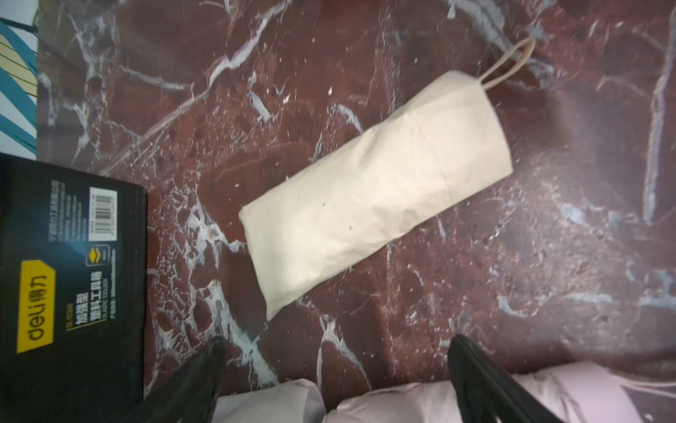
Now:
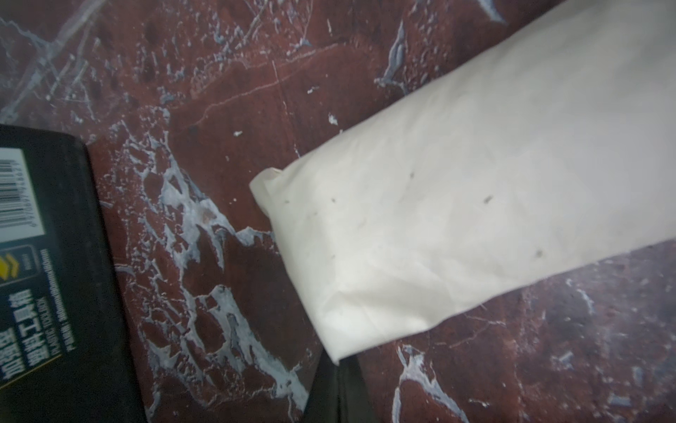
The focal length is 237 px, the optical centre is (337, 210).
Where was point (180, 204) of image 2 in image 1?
[197, 227]
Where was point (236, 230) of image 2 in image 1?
[229, 242]
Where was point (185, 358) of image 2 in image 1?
[182, 339]
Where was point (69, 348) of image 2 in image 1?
[111, 316]
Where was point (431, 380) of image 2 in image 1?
[340, 340]
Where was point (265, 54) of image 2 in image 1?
[256, 145]
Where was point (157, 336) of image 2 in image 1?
[165, 322]
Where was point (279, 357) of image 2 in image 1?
[246, 331]
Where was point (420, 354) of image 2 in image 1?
[333, 321]
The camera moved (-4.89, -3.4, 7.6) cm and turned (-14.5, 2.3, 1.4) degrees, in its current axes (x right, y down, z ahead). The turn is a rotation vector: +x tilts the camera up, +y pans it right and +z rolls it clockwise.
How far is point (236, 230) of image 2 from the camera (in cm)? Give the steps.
In image 1: (229, 242)
Lens distortion: small
Corrected for the turn = (229, 242) rotated by (14.5, -2.3, -1.4) degrees = (218, 185)
Shift in y = 185 - 230 = -45 px
Pixels from centre = 185 - 210 = -25 px
Depth = (focal length * move down - pixels from centre * move ahead) / shift = (237 * (-3.4) - (-25) * 7.6) / (-45) = (-805.8 - (-190)) / (-45) = -615.8 / (-45) = 13.7 cm
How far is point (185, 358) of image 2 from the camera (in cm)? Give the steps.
In image 1: (182, 339)
Lens distortion: small, but non-square pixels can throw off triangulation
Estimated depth ~ 15.4 cm
